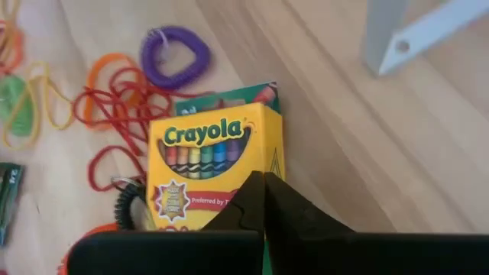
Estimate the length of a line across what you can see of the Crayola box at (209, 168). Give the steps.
Actual span ~ 7.5 cm
Edges: (147, 180), (283, 156)
Apparent span = sqrt((283 - 147)**2 + (180 - 156)**2) = 138 px
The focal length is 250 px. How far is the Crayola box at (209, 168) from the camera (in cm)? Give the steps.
Depth = focal length * actual span / apparent span = 250 * 7.5 / 138 = 13.6 cm
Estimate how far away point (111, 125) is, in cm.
19.0
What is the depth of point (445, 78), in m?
0.12
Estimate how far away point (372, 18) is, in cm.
9.8
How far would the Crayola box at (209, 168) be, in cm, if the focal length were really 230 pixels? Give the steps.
Depth = focal length * actual span / apparent span = 230 * 7.5 / 138 = 12.5 cm
